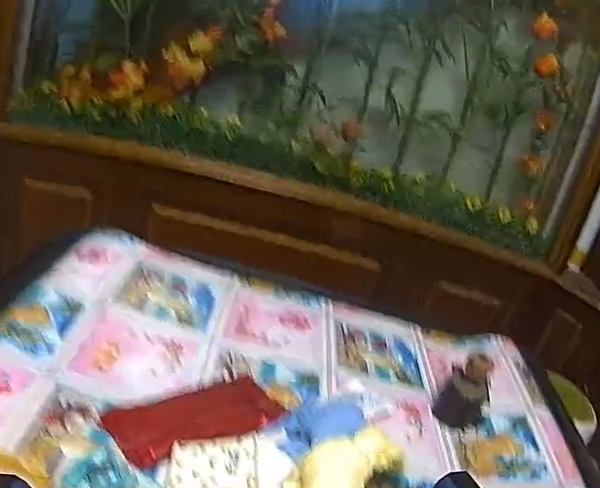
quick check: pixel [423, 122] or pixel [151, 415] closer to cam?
That's pixel [151, 415].
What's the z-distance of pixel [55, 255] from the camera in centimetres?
Depth: 67 cm.
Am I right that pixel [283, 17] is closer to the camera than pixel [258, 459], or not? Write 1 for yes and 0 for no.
0
